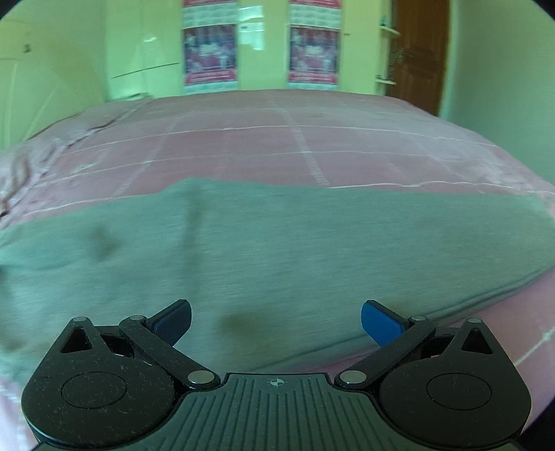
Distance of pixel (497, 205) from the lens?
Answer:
28.6 centimetres.
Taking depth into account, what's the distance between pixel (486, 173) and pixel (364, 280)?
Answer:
46.3 centimetres.
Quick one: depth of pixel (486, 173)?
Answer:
40.0 centimetres.
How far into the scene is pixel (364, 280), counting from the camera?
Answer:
18.8 centimetres.
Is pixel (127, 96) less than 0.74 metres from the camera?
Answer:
No.
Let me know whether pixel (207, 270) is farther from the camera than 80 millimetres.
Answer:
Yes.
